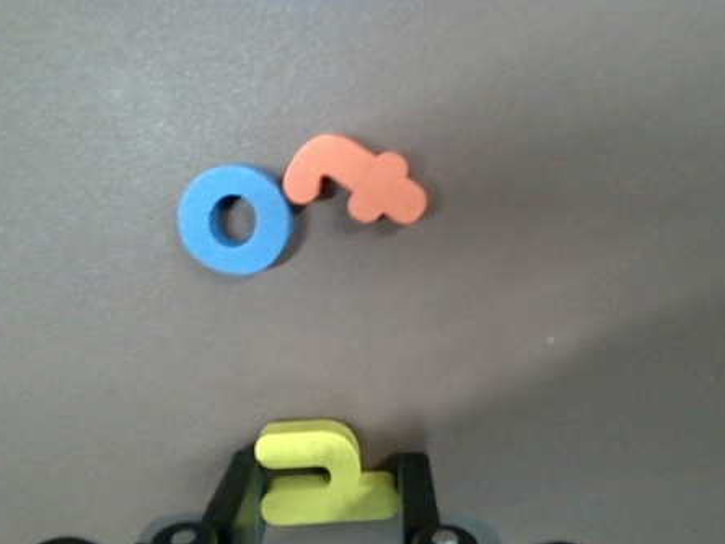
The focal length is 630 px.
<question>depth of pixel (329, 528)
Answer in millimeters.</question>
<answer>The camera is 165mm from pixel (329, 528).</answer>
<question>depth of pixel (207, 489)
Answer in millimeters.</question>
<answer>Close to 166mm.</answer>
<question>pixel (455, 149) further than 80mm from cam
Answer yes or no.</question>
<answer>yes</answer>
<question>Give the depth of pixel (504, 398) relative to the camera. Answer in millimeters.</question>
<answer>I'd say 155mm.</answer>
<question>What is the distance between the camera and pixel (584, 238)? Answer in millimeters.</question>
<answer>Close to 146mm.</answer>
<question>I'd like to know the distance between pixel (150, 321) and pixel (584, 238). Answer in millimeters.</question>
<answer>Around 107mm.</answer>
